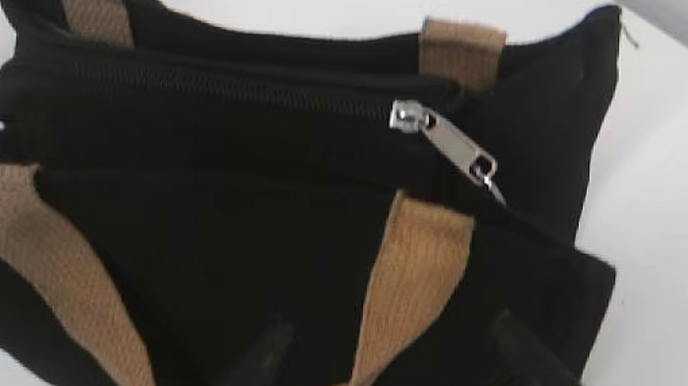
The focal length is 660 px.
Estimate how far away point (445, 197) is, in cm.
18.9
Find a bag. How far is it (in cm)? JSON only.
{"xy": [251, 242], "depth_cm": 20.1}
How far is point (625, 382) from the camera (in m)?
0.34
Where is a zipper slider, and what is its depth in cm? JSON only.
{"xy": [410, 118], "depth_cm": 18.2}
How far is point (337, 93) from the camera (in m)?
0.18
